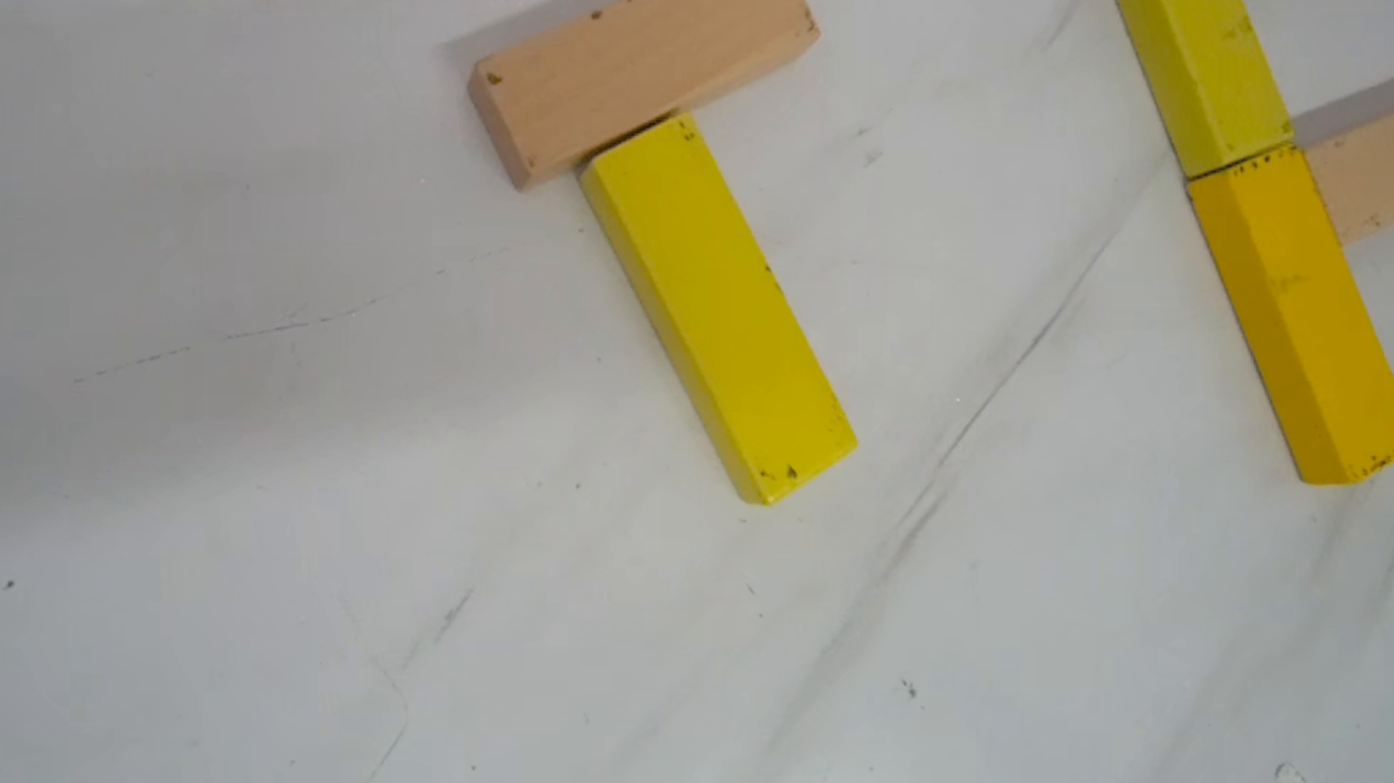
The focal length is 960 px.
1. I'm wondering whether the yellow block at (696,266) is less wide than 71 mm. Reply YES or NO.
YES
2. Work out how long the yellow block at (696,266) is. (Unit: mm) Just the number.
88
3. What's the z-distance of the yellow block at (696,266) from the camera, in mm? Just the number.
232
